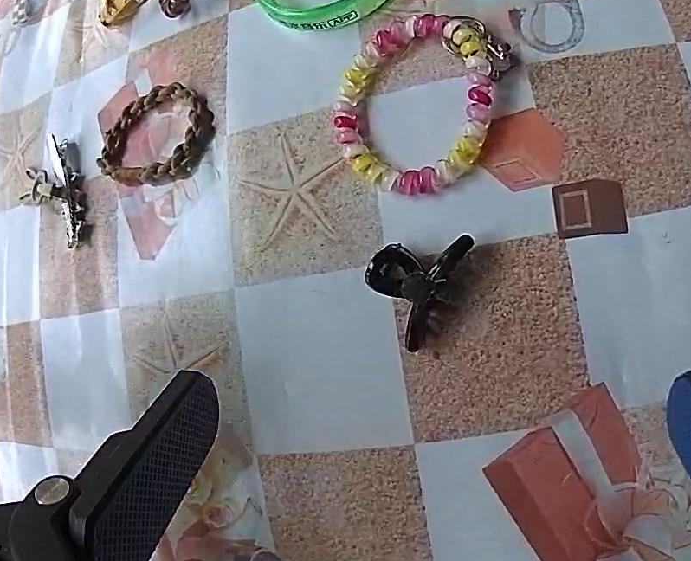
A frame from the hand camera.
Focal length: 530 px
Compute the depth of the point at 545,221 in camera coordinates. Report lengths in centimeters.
17.6 cm
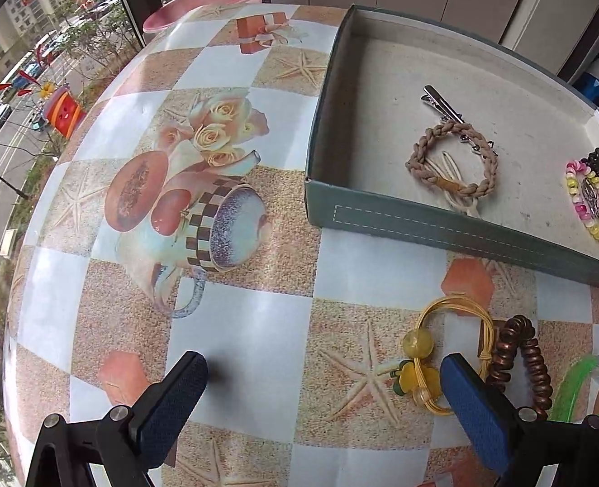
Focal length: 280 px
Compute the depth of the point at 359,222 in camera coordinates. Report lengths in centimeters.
11.9 cm
